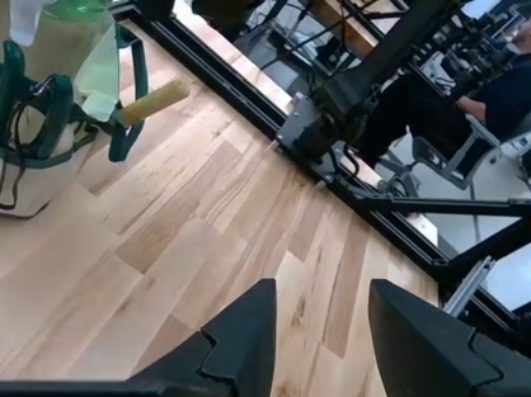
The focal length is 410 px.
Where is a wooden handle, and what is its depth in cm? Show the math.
Location: (173, 93)
Opposite edges: (119, 119), (187, 85)
Size in pixels = sqrt((187 - 119)^2 + (119 - 85)^2) = 76 px
True size: about 6.7 cm
Distance = focal length * true size / size in pixels = 410 * 6.7 / 76 = 36.1 cm
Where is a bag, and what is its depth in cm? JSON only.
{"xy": [15, 131], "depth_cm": 28.9}
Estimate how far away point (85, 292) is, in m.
0.380
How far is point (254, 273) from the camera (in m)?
0.525
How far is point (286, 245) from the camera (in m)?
0.593
